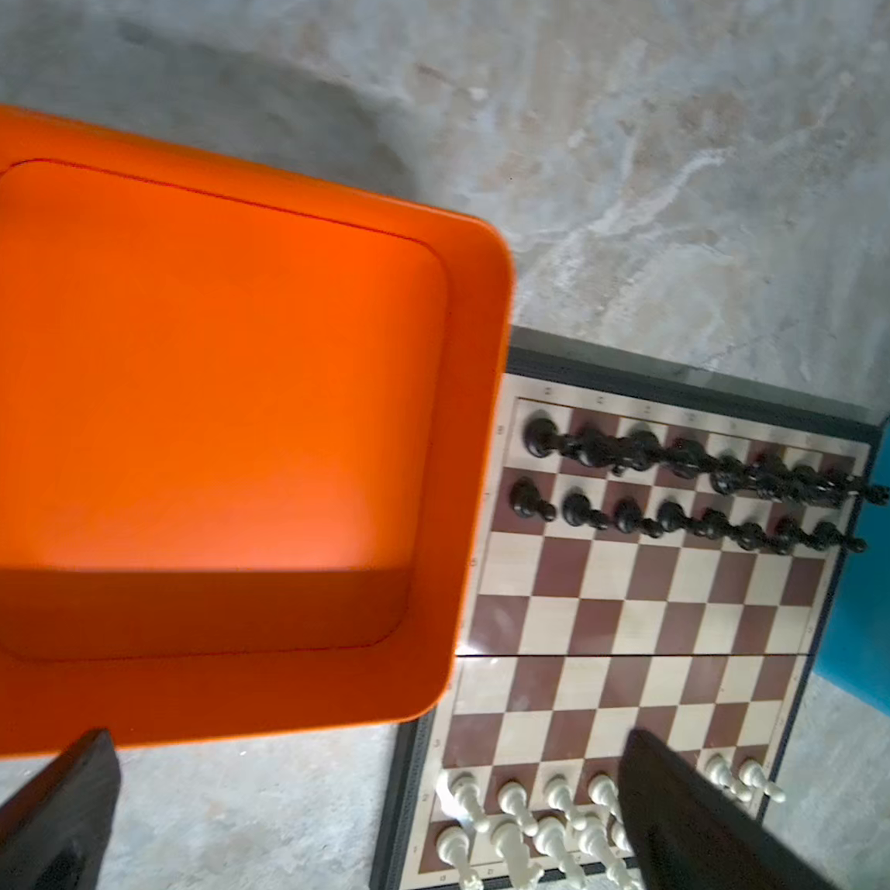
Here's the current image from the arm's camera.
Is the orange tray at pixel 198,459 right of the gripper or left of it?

Left.

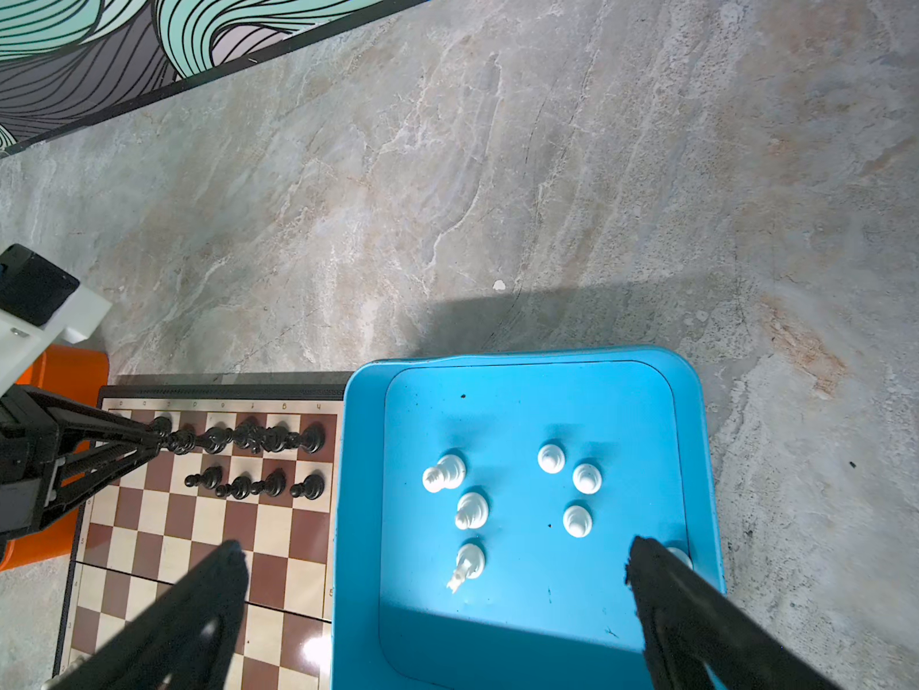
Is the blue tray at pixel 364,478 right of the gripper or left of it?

Left.

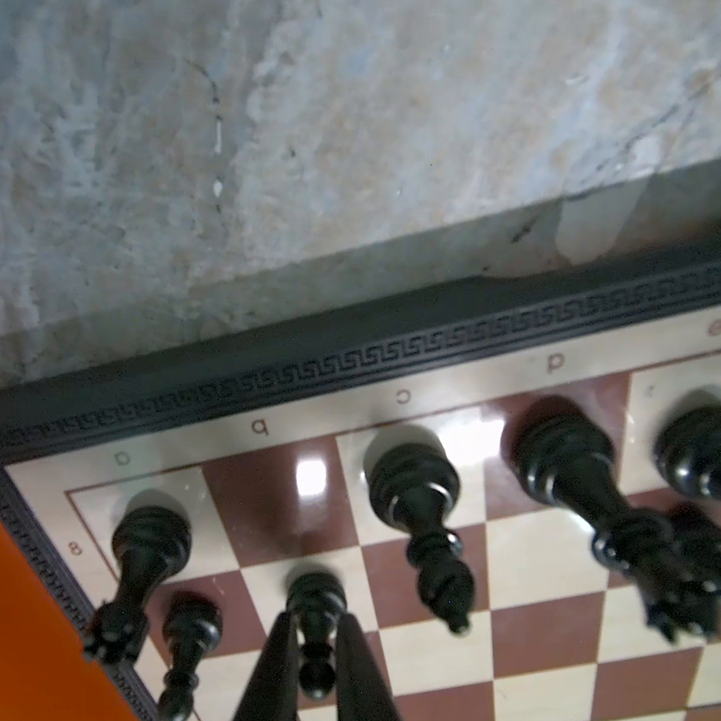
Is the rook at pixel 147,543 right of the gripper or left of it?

Left.

